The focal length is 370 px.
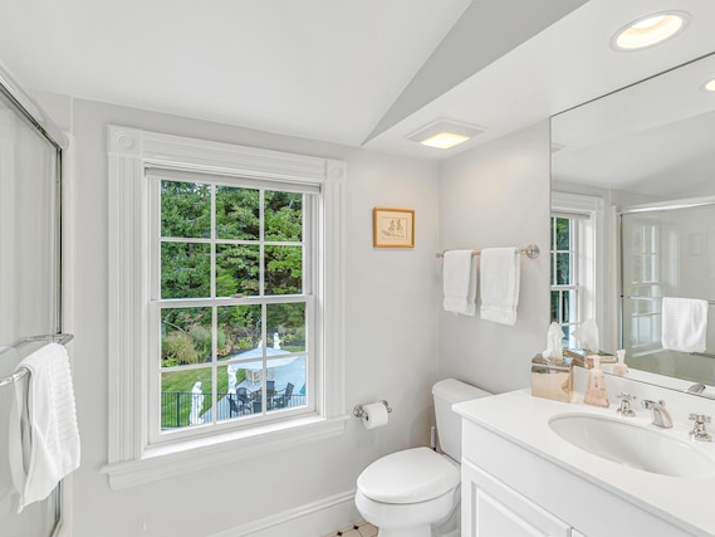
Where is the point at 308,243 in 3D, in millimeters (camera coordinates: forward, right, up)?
(2031, -267, 138)

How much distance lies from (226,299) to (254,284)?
159 mm

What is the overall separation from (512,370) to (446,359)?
18.7 inches

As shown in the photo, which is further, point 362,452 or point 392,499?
point 362,452

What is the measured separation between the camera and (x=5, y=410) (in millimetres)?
1113

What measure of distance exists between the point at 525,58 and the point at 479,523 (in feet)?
5.10

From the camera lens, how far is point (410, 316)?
2.20m

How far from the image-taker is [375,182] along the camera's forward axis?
2.09 meters

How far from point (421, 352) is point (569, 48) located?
65.5 inches

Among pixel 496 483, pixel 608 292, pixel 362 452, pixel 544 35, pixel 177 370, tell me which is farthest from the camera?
pixel 362 452

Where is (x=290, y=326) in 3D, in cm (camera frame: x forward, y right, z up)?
(201, -36, -31)

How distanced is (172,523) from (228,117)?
1.82m

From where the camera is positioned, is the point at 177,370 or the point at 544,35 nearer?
the point at 544,35

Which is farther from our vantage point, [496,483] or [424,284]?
[424,284]

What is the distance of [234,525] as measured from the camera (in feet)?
5.77

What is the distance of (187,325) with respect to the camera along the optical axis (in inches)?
69.8

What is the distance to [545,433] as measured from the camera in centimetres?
117

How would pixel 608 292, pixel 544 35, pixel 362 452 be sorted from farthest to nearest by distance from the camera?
1. pixel 362 452
2. pixel 608 292
3. pixel 544 35

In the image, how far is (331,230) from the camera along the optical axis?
1.96 meters

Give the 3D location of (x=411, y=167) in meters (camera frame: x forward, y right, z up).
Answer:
(2.19, 0.32, 0.60)

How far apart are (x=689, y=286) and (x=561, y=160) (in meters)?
0.68

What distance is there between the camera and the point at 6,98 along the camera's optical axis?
1.08 m

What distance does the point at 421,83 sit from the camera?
4.81 feet
